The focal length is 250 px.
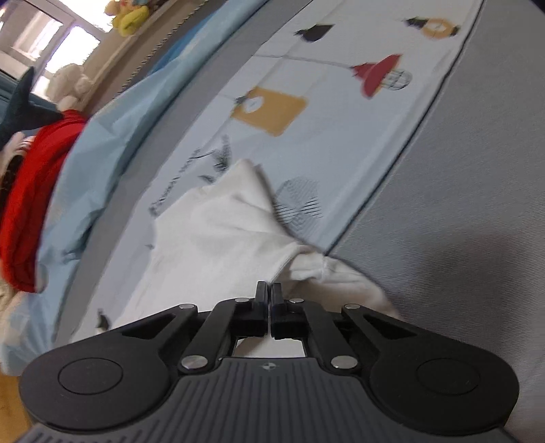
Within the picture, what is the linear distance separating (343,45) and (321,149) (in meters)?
0.18

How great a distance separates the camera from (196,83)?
17.97 inches

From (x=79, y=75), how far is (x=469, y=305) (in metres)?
1.43

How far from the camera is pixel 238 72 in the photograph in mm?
380

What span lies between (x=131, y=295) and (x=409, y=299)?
1.222ft

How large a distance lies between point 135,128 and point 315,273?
1.674 ft

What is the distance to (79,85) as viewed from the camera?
2.529 feet

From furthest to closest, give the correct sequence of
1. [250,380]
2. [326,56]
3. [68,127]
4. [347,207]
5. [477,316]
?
[68,127], [326,56], [347,207], [477,316], [250,380]

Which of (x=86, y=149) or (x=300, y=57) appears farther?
(x=86, y=149)

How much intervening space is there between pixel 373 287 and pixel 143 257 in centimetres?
32.4

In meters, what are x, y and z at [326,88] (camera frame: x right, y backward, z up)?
(0.066, -0.264, 0.168)

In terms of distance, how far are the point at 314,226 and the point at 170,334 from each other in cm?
17.1

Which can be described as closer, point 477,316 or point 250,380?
point 250,380

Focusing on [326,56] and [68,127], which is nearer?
[326,56]

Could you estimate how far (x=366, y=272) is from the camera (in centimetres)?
18.5

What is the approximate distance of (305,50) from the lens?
12.16 inches

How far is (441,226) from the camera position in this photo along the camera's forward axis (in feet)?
0.53

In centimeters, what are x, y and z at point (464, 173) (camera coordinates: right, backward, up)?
(15.8, -16.0, 4.6)

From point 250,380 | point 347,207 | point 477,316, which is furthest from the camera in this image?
point 347,207

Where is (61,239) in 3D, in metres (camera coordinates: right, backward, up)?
(-0.561, -0.516, -0.027)

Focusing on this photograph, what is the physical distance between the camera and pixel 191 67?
47.6cm

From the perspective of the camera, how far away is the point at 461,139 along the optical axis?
0.546ft

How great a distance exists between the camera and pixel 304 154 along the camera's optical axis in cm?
25.1
